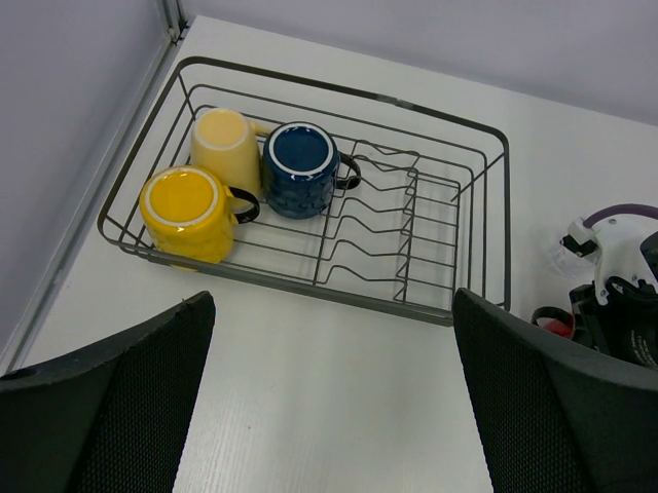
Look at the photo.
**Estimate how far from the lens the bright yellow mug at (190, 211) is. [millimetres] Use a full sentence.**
The range from the camera to the bright yellow mug at (190, 211) is 391 millimetres.

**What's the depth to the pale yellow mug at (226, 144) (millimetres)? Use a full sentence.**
The estimated depth of the pale yellow mug at (226, 144) from the camera is 410 millimetres.

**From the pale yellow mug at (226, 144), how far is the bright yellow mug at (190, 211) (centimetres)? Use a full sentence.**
The segment joining the pale yellow mug at (226, 144) and the bright yellow mug at (190, 211) has a length of 7.8 centimetres.

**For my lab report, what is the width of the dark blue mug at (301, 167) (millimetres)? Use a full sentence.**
To fit around the dark blue mug at (301, 167), the fingers should spread 94 millimetres.

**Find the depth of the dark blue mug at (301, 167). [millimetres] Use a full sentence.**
The depth of the dark blue mug at (301, 167) is 431 millimetres.

